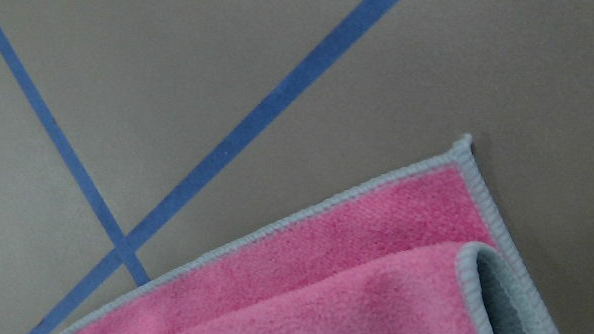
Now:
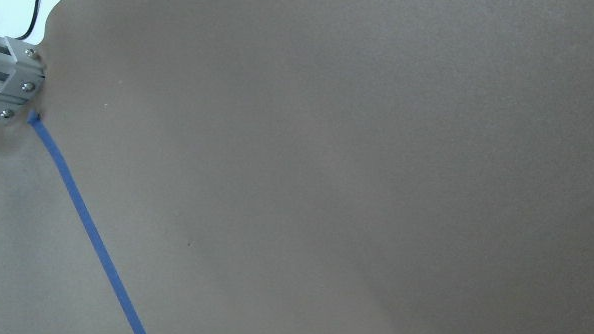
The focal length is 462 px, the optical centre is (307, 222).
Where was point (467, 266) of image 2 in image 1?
out of view
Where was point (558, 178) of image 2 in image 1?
out of view
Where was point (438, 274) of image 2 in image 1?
out of view
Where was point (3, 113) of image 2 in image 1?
out of view
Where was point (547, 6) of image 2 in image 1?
out of view
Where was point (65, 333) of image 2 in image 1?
out of view
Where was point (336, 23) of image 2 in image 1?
out of view
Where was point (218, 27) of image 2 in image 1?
out of view
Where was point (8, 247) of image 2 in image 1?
out of view
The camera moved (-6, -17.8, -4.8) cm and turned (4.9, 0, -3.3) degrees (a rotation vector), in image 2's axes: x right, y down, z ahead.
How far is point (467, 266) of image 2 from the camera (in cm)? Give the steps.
In image 1: out of view, so can't triangulate
Estimated depth ~ 23.5 cm
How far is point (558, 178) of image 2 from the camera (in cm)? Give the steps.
In image 1: out of view, so can't triangulate
Estimated depth ~ 21.6 cm
